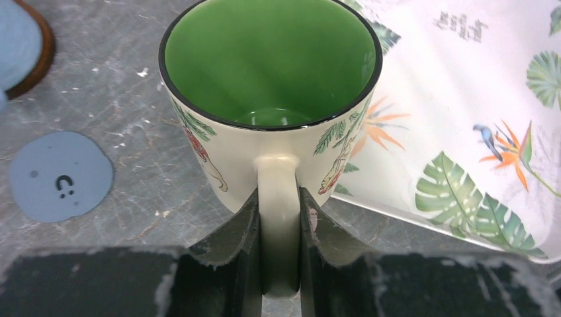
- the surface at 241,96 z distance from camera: 194 millimetres
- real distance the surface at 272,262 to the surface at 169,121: 219 millimetres
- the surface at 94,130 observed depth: 271 millimetres
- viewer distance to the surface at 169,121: 278 millimetres
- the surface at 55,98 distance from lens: 273 millimetres
